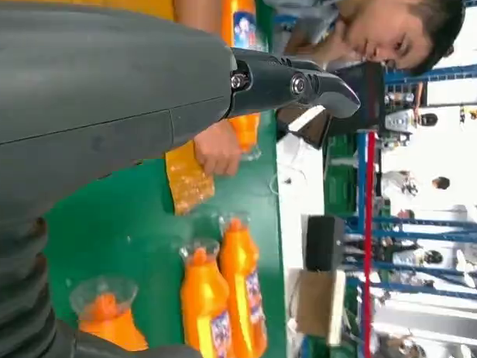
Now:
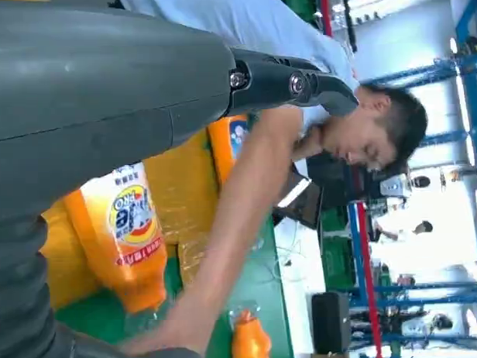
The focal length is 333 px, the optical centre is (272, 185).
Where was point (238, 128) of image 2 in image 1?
[244, 21]
